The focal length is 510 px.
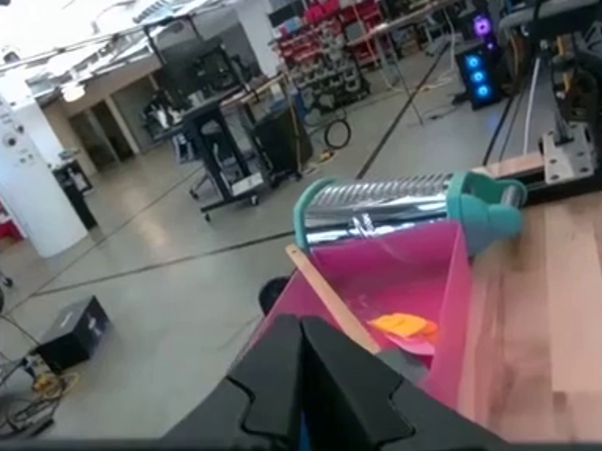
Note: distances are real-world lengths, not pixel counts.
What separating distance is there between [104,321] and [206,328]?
98.1cm

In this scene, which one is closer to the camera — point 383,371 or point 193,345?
point 383,371

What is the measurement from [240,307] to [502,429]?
244.1 centimetres

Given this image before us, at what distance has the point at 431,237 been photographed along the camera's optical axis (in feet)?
1.86

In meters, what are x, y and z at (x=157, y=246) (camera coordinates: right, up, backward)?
(-1.279, -0.188, -4.412)

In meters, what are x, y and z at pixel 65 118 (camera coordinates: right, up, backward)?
(-2.718, 1.238, -5.654)

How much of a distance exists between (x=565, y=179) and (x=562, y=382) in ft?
1.03

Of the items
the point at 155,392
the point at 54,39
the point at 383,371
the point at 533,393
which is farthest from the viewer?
the point at 54,39

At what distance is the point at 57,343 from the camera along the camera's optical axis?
9.578 ft

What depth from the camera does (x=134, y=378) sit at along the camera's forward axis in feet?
8.29

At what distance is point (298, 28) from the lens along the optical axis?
5.47 metres

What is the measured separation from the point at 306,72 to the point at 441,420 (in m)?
5.65

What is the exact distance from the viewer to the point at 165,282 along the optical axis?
3.56m

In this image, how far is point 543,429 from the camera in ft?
1.17

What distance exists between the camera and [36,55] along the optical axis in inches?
199.19

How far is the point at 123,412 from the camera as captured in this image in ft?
7.42

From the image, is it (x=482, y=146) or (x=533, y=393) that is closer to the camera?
(x=533, y=393)

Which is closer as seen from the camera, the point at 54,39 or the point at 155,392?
the point at 155,392

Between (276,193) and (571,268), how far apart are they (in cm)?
391.3

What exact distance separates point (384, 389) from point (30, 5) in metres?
6.11

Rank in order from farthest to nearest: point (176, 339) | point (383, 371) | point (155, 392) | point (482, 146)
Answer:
point (482, 146)
point (176, 339)
point (155, 392)
point (383, 371)

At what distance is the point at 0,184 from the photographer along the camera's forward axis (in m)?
5.06

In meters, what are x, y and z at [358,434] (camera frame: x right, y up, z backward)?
(0.007, -0.028, -0.066)
